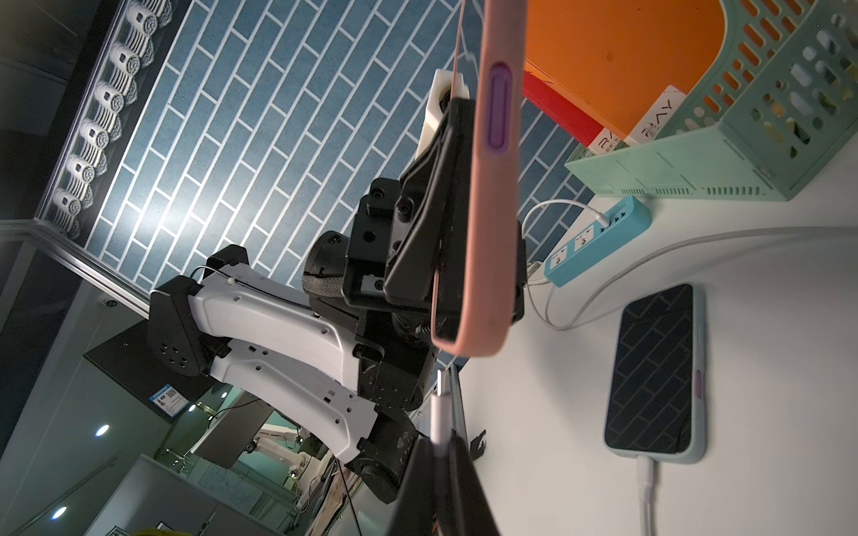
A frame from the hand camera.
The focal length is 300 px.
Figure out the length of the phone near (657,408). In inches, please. 5.6 in
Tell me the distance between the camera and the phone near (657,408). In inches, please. 9.0 in
